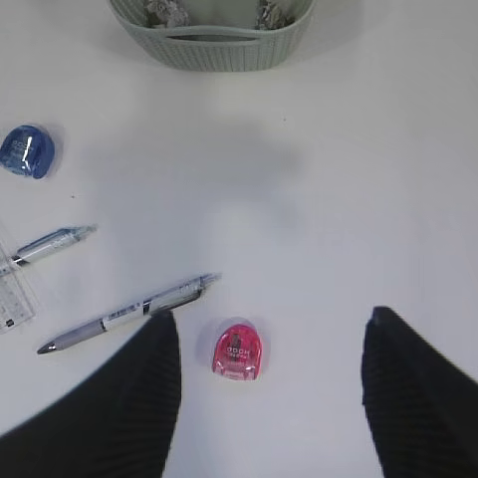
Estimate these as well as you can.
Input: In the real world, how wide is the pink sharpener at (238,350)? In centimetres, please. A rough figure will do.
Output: 4
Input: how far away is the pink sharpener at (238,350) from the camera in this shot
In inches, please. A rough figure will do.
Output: 15
